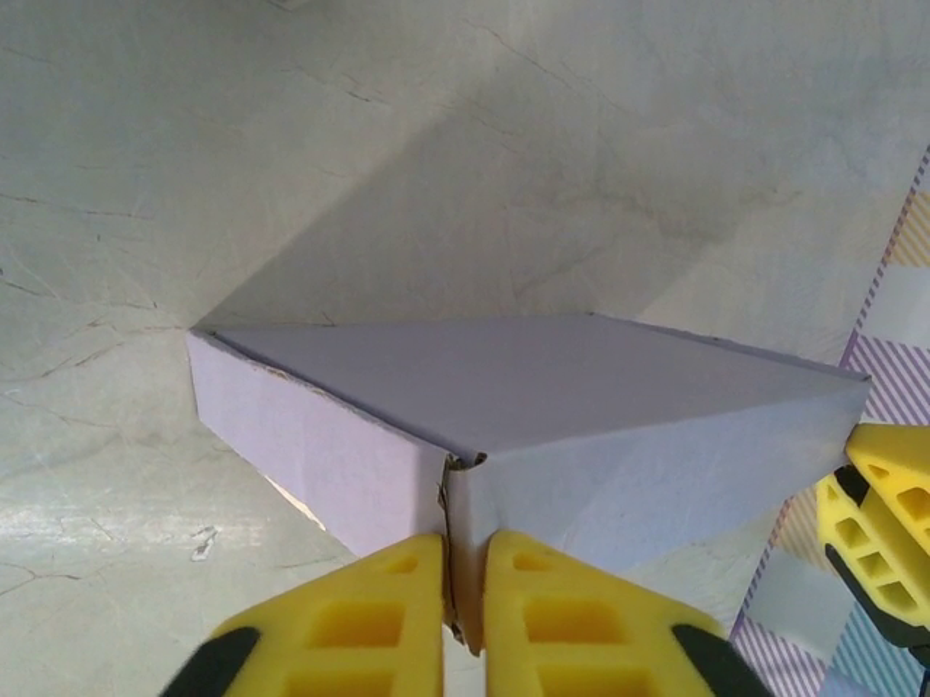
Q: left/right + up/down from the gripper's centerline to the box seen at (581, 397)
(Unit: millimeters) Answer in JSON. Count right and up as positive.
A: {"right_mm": 28, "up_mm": 5}
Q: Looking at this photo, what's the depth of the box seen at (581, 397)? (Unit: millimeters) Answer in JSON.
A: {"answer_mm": 132}
